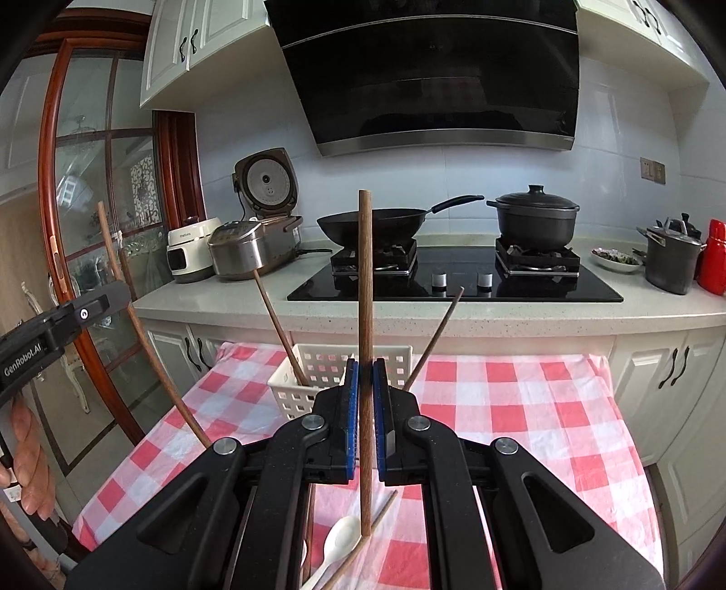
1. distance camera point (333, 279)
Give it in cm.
I'd say 73.5 cm.
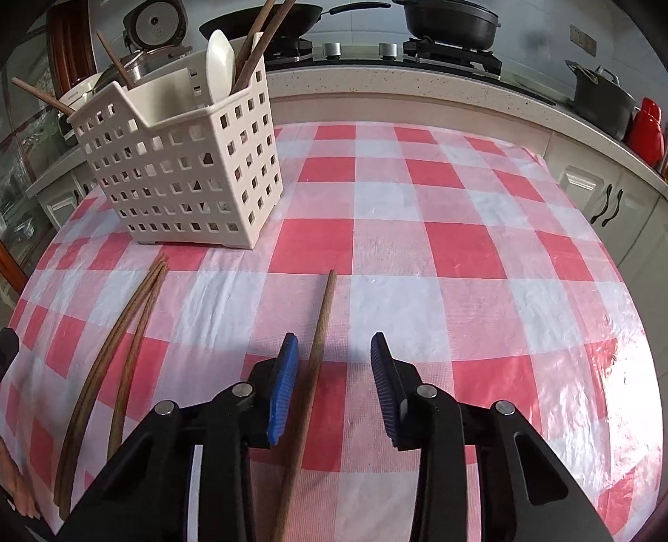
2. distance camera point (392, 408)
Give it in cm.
I'd say 7.2 cm.
